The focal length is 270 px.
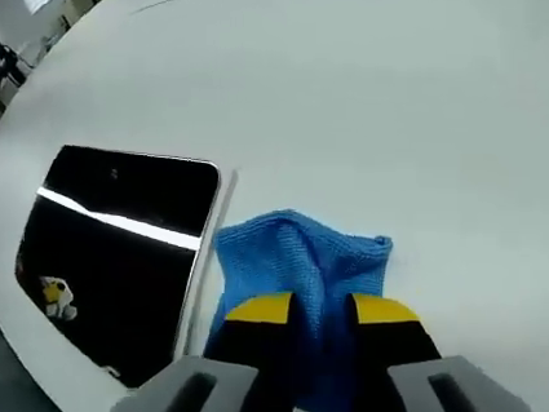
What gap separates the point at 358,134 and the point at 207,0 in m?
0.340

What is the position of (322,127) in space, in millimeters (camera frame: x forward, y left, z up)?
(173, -32, 52)

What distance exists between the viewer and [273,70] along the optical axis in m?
0.207

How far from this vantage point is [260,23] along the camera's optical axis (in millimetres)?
248

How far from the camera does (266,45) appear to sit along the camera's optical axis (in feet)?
0.740

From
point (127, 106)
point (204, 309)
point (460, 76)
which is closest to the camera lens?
point (204, 309)

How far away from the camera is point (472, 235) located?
0.412ft

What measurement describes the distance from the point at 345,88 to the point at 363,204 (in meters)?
0.095

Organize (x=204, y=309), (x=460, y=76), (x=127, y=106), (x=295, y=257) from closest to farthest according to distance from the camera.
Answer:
(x=295, y=257), (x=204, y=309), (x=460, y=76), (x=127, y=106)

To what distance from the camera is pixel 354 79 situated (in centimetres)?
18.6

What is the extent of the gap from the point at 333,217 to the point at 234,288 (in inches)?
2.59

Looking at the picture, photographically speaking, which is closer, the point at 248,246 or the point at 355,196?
the point at 248,246

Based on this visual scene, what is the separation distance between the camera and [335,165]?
160 mm

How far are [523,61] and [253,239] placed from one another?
1.044ft

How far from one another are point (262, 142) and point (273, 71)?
0.075 meters

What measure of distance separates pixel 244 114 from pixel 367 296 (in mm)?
150

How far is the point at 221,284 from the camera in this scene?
0.470 feet

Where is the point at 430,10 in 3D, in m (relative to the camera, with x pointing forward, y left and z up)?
(0.214, -0.177, 0.224)

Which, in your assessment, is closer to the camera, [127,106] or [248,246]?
[248,246]

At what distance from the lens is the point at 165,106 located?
0.708 ft

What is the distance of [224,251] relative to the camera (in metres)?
0.130

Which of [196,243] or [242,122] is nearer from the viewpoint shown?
[196,243]

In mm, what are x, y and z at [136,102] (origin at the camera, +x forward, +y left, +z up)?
(230, 140, 97)
